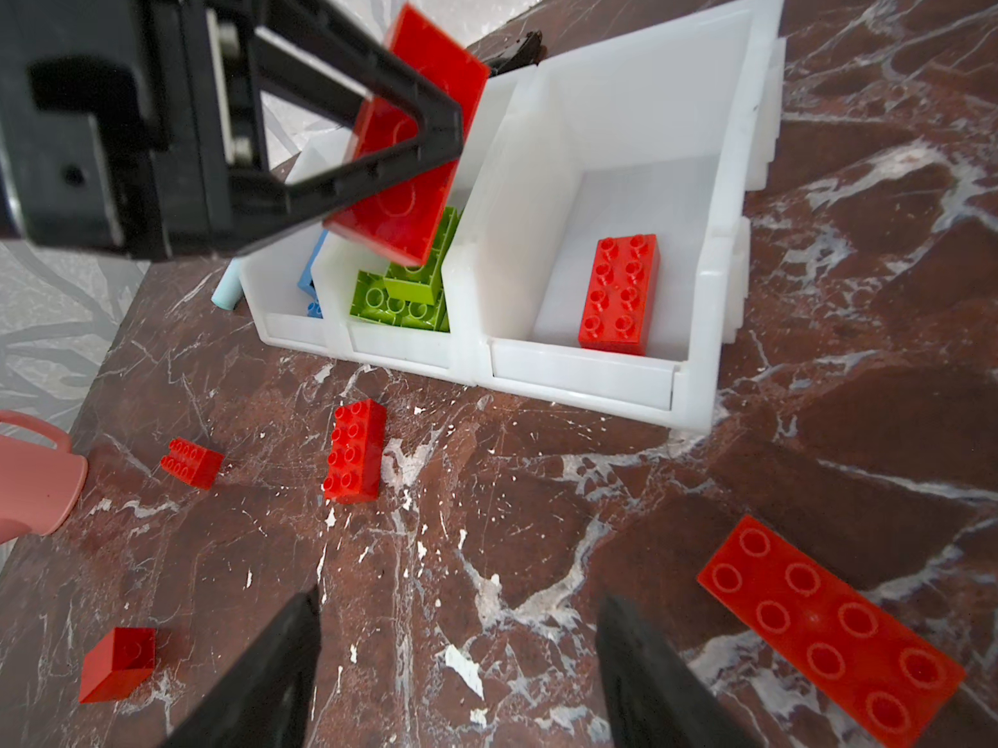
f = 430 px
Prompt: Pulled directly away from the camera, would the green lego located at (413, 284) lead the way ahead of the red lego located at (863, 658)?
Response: yes

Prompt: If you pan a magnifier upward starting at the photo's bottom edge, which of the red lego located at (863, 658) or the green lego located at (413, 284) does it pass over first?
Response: the red lego

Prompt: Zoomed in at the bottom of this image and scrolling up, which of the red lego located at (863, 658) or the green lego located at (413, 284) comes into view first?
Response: the red lego

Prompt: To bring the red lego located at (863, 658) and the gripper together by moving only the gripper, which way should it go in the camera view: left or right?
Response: right

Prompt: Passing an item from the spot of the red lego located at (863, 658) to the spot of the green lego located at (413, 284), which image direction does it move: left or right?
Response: left

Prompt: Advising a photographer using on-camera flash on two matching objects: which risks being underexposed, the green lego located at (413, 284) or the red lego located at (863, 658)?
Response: the green lego

